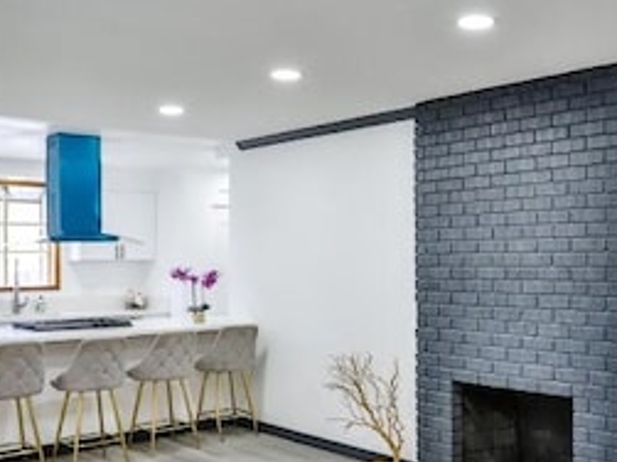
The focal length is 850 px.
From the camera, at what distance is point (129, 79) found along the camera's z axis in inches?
188

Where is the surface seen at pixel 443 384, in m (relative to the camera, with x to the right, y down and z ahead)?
(0.84, 0.95, 5.14)

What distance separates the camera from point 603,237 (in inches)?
164

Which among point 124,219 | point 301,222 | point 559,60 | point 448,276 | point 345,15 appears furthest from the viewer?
point 124,219

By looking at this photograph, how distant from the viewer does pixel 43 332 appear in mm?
6512

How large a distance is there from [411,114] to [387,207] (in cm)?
66

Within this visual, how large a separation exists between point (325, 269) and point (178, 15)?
3059 millimetres

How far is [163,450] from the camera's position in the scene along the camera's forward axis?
6473 mm

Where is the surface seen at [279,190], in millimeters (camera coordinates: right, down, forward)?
(-206, -315, 6806)

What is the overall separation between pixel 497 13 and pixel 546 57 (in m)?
0.83

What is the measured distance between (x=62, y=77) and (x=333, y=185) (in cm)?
211

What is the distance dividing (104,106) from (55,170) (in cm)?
154

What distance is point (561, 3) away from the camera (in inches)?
124

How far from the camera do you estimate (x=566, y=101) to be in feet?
14.4

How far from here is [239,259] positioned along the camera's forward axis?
7375 millimetres

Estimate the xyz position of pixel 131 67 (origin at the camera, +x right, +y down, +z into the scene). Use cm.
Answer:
(-86, -81, 449)

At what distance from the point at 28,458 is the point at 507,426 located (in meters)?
3.41

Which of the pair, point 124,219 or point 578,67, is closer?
point 578,67

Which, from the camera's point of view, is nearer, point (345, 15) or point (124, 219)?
point (345, 15)

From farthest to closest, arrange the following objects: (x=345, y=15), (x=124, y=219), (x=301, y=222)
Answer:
(x=124, y=219) > (x=301, y=222) > (x=345, y=15)

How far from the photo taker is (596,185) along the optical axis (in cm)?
422

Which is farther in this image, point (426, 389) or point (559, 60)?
point (426, 389)

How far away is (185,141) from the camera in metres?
7.27
